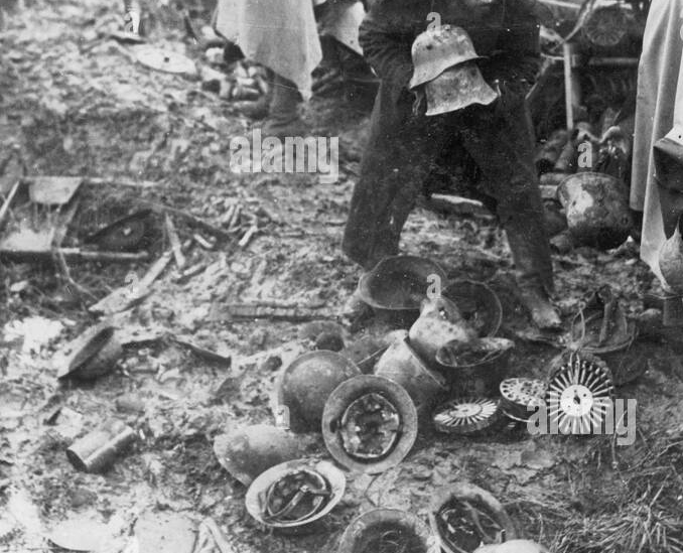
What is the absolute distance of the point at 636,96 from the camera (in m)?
5.79

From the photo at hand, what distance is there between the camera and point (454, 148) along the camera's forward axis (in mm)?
5825

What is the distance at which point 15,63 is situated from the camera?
6820 millimetres

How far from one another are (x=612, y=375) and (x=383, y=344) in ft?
3.23

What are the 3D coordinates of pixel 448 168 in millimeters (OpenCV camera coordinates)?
(481, -485, 5872)

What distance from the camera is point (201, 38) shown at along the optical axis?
6.83 metres

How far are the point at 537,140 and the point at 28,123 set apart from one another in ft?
8.37

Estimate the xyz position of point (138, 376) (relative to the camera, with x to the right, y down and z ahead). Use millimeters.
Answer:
(-913, 448, 5867)

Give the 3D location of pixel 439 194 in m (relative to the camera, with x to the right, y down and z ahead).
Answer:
(0.46, -0.38, 6.14)

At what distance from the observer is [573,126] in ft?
20.0

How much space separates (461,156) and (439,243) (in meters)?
0.45

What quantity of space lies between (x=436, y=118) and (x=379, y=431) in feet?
4.53

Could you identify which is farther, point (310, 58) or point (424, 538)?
point (310, 58)

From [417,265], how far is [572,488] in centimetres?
117

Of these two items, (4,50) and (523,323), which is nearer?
(523,323)

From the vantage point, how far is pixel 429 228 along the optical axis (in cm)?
612

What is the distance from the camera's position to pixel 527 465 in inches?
218

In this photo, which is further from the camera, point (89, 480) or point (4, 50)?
point (4, 50)

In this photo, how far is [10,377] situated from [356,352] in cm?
158

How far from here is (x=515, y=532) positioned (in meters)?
5.41

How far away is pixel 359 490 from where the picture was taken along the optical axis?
18.1ft
